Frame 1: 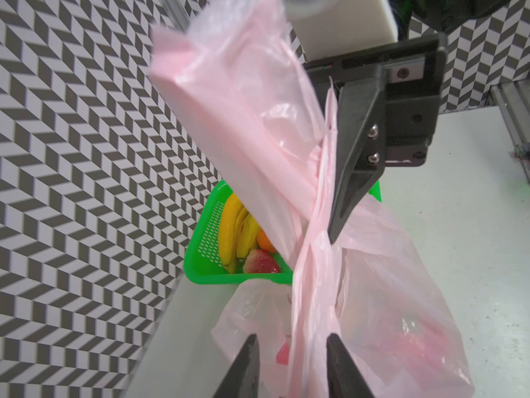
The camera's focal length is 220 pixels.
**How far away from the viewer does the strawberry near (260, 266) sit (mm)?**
416 millimeters

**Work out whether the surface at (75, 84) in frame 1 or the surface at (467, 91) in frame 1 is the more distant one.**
the surface at (467, 91) in frame 1

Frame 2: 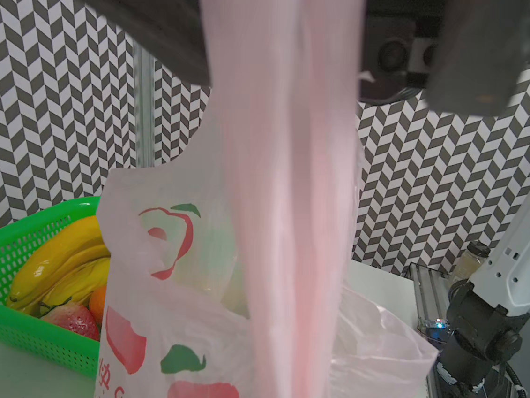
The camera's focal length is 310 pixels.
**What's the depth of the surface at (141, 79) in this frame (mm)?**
756 millimeters

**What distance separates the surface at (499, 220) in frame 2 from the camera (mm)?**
644 millimeters

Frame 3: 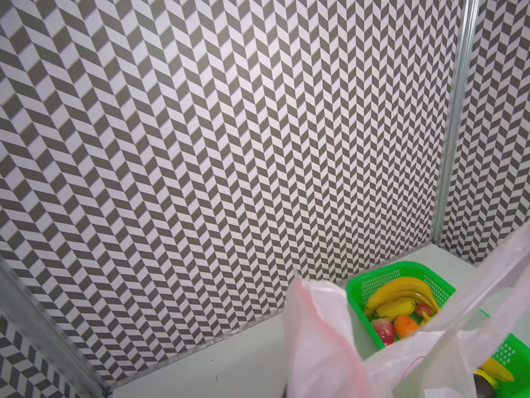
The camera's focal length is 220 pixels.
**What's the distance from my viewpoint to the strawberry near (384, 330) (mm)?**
481 millimeters

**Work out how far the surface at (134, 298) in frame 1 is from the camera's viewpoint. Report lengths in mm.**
502 millimeters

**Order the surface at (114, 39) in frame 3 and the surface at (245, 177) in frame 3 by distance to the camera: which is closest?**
the surface at (114, 39) in frame 3

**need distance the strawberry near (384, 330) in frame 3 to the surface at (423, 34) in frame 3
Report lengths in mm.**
755 millimeters

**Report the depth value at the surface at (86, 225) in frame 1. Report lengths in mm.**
444 millimeters

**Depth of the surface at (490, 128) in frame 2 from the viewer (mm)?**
597 millimeters

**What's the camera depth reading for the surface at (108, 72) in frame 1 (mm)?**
493 millimeters

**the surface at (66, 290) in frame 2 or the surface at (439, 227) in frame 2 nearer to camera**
the surface at (66, 290) in frame 2

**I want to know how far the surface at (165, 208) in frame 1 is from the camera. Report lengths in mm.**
576 millimeters

